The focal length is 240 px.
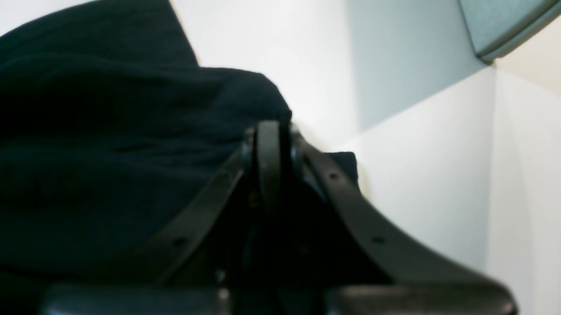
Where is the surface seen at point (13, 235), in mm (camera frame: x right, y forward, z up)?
(-133, 116, -39)

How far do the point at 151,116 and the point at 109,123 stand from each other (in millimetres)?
23

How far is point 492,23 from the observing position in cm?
20.8

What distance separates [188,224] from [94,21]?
0.17 meters

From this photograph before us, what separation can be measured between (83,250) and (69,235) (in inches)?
0.42

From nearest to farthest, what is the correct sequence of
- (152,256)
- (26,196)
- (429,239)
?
1. (152,256)
2. (26,196)
3. (429,239)

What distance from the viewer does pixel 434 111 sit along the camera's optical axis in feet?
0.66

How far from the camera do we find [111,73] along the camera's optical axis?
138 millimetres

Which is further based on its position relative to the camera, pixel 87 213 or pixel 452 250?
pixel 452 250

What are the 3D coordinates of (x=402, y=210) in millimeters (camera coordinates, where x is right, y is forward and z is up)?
(85, 168, -37)

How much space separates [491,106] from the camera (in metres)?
0.22

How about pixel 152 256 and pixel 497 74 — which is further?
pixel 497 74

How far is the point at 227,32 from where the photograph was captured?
0.598ft

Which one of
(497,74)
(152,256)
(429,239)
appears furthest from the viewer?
(497,74)

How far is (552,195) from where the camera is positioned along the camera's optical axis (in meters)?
0.20

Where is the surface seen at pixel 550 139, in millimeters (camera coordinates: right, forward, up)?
(253, 221, 17)

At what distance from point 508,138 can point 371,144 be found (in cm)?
13.8

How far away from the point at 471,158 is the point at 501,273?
3.40 inches

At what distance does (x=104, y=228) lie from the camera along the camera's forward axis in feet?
0.41

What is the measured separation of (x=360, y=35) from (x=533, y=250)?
0.22m

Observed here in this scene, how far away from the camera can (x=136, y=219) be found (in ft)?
0.42

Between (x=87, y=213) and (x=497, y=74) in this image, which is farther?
(x=497, y=74)

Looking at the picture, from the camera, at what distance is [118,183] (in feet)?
0.42
